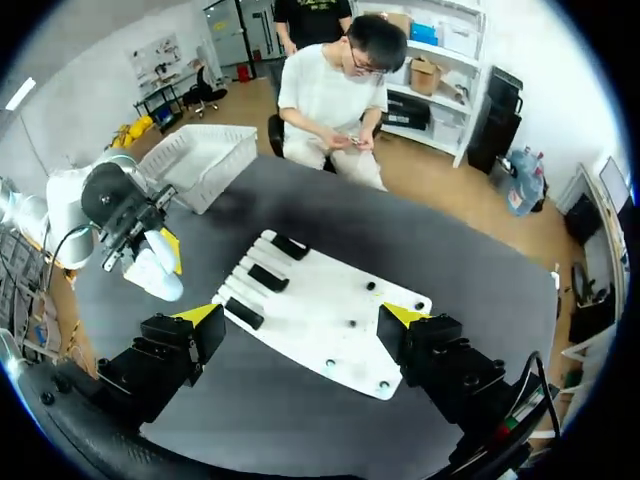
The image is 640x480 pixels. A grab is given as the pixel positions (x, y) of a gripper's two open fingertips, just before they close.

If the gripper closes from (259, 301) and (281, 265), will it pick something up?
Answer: Yes

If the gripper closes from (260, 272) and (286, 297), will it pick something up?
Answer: No

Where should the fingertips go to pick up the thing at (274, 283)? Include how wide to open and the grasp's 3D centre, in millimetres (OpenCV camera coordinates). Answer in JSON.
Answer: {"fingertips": [[262, 294], [277, 270]], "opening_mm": 43, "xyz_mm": [-56, 72, 301]}

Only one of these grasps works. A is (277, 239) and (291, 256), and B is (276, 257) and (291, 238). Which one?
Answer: B

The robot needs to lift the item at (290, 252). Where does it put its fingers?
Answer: [[283, 262], [298, 240]]

